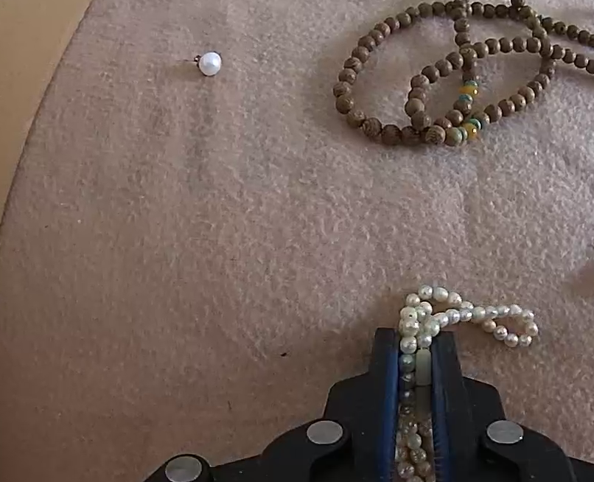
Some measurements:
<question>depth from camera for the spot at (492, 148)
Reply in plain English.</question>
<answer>The depth of the spot at (492, 148) is 147 millimetres.</answer>
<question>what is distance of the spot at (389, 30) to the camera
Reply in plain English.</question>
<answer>The spot at (389, 30) has a depth from the camera of 168 millimetres.</answer>
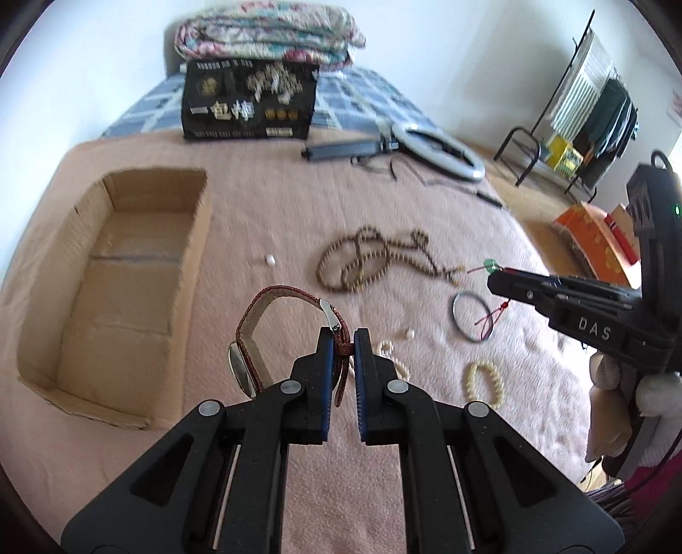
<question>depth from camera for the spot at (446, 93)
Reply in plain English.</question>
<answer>The depth of the spot at (446, 93) is 1412 millimetres.</answer>
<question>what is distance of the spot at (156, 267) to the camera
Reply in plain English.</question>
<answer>The spot at (156, 267) has a depth from the camera of 226 millimetres.</answer>
